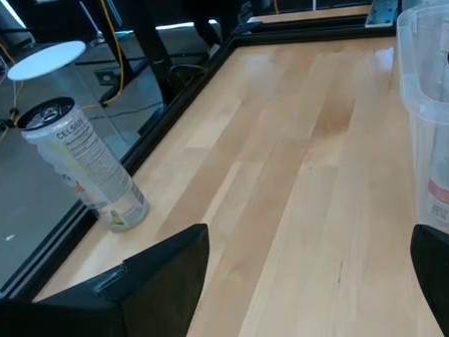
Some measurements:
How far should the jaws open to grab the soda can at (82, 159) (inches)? 2.1 inches.
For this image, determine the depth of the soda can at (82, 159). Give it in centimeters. 31.7 centimeters.
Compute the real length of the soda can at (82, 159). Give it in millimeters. 161 millimeters.
